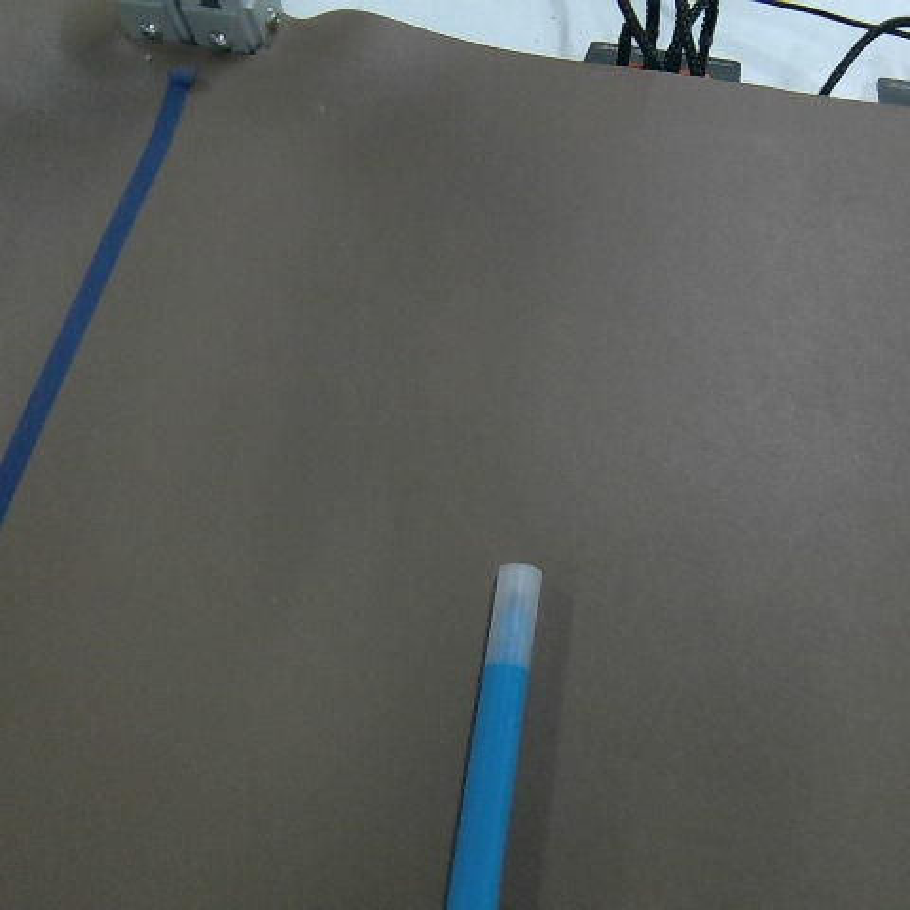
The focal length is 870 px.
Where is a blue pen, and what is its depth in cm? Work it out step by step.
Pixel: (482, 842)
Opposite edges: (473, 734), (518, 741)
Size in the image = √((518 − 473)² + (741 − 734)²) = 46 px
Actual size ≈ 1.5 cm
Distance = focal length × actual size ÷ size in the image = 870 × 1.5 ÷ 46 = 28.4 cm
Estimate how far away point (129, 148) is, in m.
0.388
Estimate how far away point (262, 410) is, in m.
0.344
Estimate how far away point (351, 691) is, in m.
0.305
